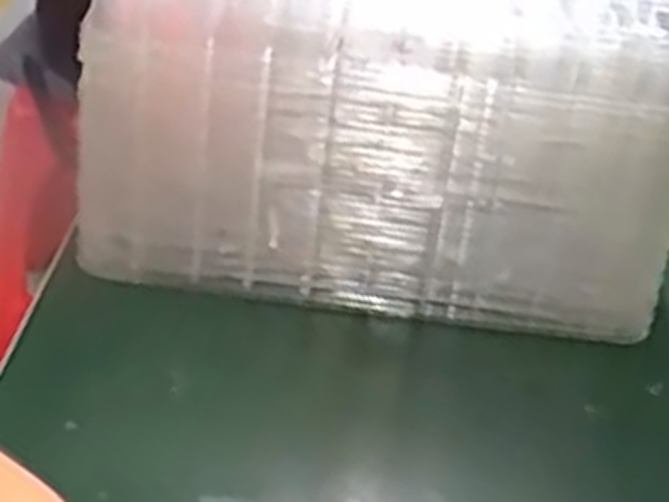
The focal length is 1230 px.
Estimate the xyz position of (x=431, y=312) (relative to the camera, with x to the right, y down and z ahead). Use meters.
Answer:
(0.044, 0.028, 0.560)

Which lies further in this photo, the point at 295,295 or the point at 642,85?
the point at 295,295

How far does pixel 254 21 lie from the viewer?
1.644 feet

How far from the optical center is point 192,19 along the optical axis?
1.650 ft

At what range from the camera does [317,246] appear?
545 millimetres

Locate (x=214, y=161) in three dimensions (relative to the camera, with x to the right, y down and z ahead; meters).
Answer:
(-0.052, -0.038, 0.529)

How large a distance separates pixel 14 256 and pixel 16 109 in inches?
7.40

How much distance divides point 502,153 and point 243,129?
109 mm

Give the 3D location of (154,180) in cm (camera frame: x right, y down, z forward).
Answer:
(-7.8, -3.1, 53.5)

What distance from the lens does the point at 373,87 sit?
1.665 ft

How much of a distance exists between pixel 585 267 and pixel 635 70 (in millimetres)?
88

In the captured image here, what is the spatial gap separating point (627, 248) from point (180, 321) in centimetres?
19.7

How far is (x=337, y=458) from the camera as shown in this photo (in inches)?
19.01

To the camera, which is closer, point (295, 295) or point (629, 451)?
point (629, 451)

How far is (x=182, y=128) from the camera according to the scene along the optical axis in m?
0.524

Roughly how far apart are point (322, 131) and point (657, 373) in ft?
0.598

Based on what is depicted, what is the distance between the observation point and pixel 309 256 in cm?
54.7

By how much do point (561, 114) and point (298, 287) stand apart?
0.458ft

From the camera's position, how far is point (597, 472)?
19.38 inches

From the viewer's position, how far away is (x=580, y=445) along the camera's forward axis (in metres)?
0.508
